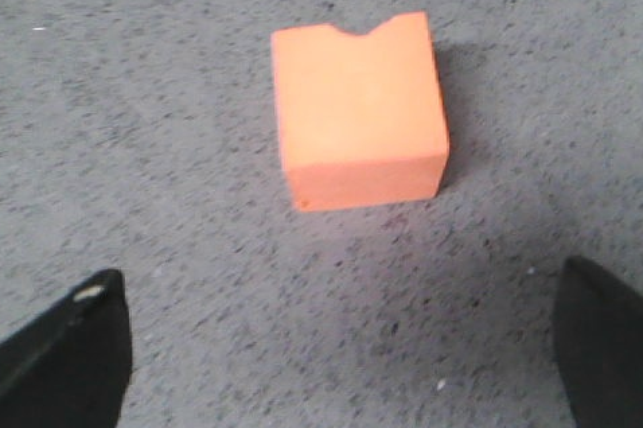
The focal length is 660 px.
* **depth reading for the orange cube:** 237 mm
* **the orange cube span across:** 60 mm
